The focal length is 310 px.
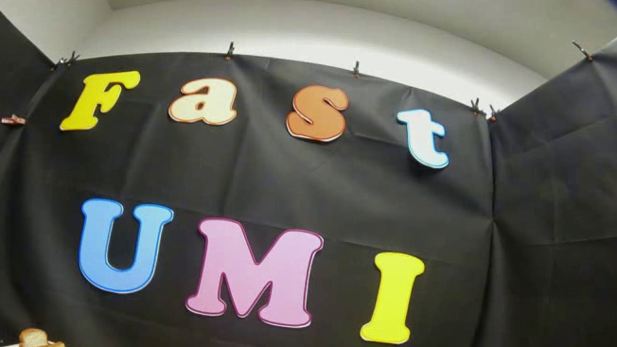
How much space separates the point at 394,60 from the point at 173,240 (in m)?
1.240

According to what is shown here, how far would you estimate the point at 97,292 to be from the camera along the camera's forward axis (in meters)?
0.694

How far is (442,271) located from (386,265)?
0.189 metres

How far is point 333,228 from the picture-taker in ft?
2.789

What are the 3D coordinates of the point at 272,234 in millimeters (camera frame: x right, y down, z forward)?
(-99, 190, 822)

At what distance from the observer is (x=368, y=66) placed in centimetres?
125.4

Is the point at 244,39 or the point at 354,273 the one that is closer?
the point at 354,273

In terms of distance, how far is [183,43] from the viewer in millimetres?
1248

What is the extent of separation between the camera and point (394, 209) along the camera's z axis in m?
0.900

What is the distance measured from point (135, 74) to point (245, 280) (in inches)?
39.97

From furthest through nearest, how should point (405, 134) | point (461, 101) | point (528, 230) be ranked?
1. point (461, 101)
2. point (405, 134)
3. point (528, 230)

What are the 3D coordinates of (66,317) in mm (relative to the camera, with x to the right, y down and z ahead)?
(-755, 452, 641)

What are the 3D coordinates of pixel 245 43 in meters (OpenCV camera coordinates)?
(-0.256, -0.683, 1.260)

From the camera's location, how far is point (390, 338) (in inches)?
28.46

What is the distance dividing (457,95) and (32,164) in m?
1.782

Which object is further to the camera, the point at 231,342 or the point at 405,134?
the point at 405,134

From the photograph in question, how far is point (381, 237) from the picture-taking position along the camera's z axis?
85.4cm

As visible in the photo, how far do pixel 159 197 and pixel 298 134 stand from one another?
0.476 meters

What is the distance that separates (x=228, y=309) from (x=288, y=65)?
98.3cm

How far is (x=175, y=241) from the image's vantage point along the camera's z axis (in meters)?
0.785

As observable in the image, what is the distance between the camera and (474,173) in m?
1.009

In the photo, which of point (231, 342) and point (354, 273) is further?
point (354, 273)

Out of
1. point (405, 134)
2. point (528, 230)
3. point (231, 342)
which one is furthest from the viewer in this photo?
point (405, 134)
